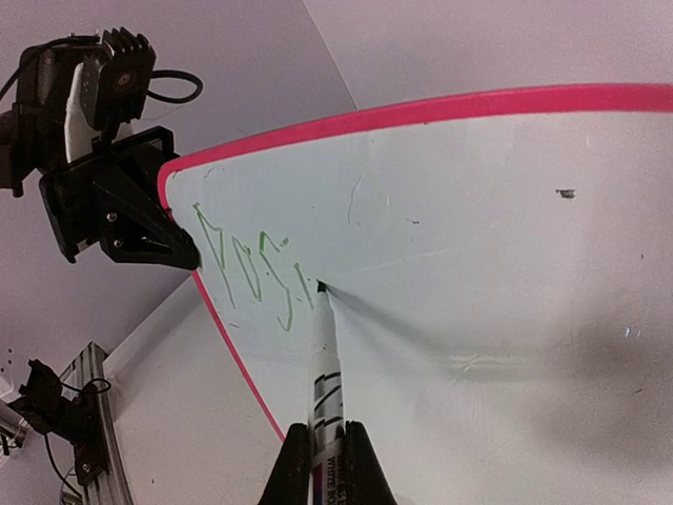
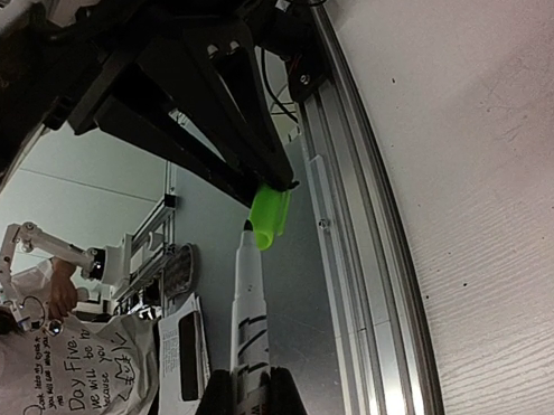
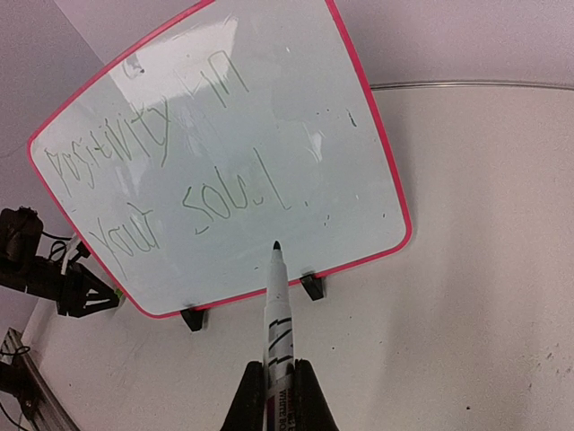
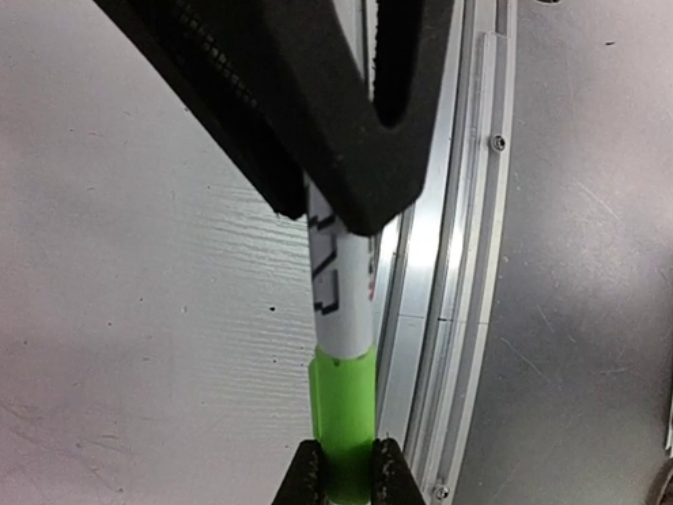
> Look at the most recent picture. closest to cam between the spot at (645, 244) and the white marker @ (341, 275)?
white marker @ (341, 275)
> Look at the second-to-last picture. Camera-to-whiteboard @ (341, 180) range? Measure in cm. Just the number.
25.4
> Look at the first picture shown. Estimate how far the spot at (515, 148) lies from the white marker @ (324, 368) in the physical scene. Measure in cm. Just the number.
8.3
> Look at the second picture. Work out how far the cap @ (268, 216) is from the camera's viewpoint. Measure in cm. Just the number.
14.9
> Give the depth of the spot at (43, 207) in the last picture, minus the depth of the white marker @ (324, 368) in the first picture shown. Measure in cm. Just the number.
10.6
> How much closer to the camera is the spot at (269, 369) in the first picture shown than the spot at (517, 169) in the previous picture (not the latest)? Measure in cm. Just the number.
8.9
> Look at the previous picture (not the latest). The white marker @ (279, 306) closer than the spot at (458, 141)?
yep
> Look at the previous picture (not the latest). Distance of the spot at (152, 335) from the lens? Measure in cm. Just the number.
39.3
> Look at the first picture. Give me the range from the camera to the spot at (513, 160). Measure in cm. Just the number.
7.6
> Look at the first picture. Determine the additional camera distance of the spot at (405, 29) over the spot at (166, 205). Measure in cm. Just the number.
34.1
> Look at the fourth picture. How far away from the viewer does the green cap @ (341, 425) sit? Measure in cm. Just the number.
8.4
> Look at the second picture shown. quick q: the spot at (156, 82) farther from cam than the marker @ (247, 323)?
yep
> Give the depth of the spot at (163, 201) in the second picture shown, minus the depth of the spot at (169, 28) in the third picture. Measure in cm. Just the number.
63.3
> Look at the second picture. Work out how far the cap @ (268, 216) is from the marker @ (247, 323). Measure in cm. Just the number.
5.5
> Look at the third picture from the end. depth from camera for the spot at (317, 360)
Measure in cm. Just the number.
38.6
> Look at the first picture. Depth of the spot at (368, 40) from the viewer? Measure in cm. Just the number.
61.1
